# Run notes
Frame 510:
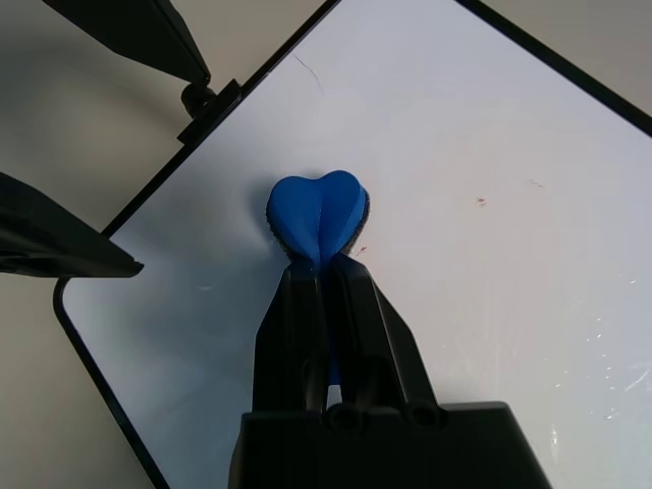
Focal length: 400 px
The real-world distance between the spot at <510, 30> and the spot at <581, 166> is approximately seven centimetres.
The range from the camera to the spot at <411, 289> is seventeen centimetres.
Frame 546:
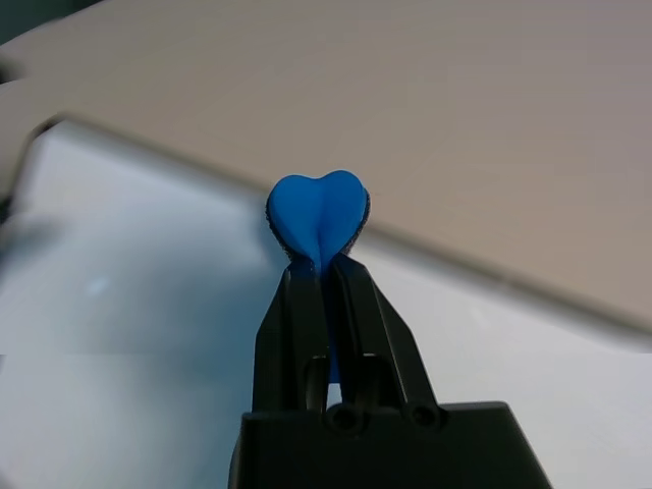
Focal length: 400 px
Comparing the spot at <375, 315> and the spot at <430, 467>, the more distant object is the spot at <375, 315>.
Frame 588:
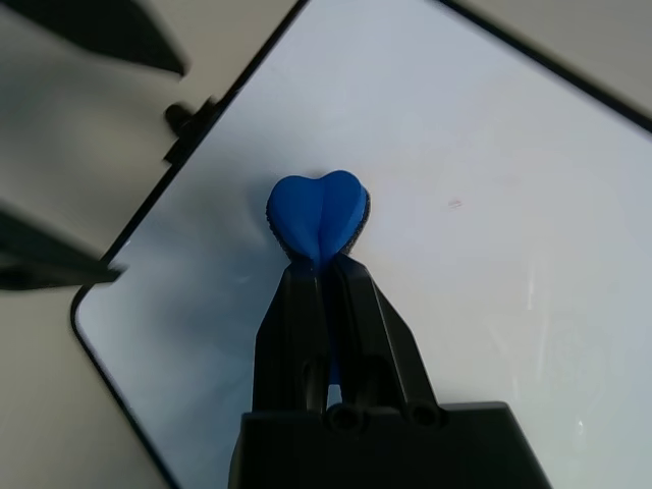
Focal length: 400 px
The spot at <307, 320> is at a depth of nine centimetres.
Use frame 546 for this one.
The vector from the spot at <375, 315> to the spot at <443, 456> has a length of four centimetres.
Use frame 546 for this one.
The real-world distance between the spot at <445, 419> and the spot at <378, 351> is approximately two centimetres.
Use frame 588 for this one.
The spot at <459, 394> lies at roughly seventeen centimetres from the camera.
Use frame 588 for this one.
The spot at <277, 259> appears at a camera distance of nineteen centimetres.
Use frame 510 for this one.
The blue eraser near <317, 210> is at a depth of fourteen centimetres.
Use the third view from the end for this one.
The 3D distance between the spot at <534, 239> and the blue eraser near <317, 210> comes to nine centimetres.
